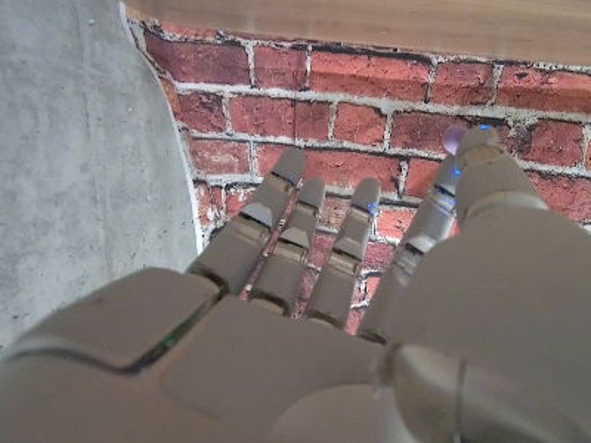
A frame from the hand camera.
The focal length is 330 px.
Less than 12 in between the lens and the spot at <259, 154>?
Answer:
no
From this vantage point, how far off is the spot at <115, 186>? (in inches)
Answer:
20.0 in
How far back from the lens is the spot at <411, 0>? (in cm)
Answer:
31.4 cm
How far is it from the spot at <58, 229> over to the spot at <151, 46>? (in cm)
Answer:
27.4 cm
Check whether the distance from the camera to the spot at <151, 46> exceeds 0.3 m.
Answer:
yes
